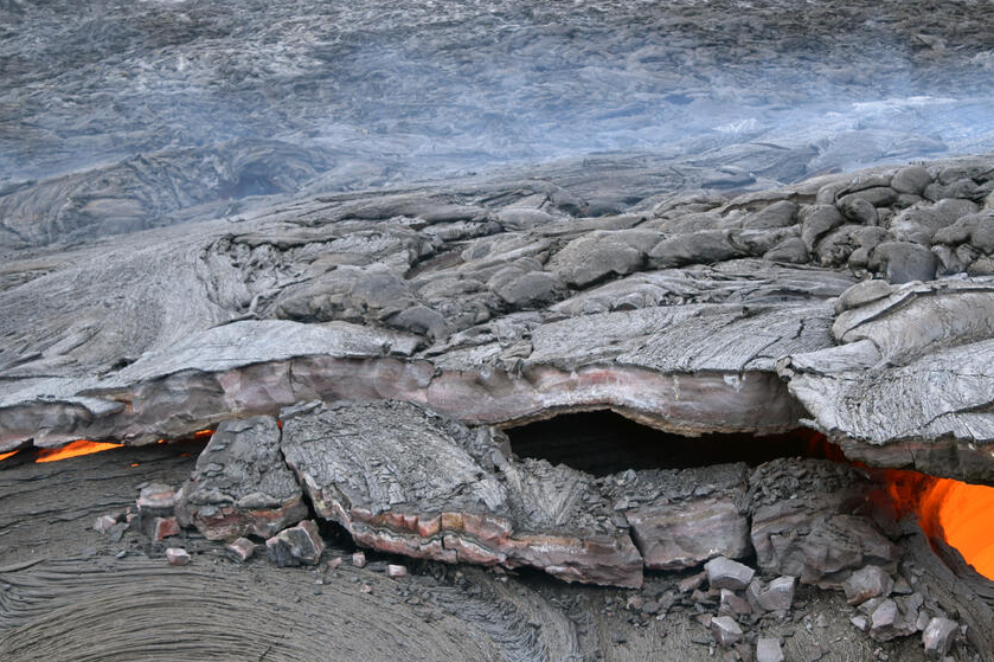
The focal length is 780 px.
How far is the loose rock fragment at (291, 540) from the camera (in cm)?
441.0
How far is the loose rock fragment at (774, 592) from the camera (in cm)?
394.9
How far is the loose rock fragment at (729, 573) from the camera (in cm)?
407.4
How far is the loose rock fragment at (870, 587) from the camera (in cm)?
387.7
